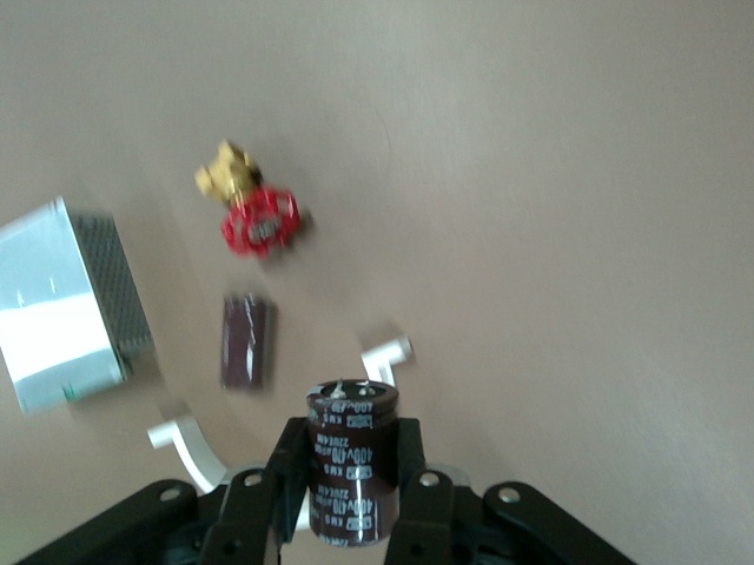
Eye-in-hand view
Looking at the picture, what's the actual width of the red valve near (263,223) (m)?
Something like 0.050 m.

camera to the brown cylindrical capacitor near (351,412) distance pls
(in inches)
Depth: 5.4 in.

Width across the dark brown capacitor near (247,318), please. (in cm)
I'd estimate 3.1 cm.

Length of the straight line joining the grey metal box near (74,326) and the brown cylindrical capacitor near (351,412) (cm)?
I'd say 27.3 cm.

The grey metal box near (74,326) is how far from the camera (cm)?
Somewhere near 31.6 cm.

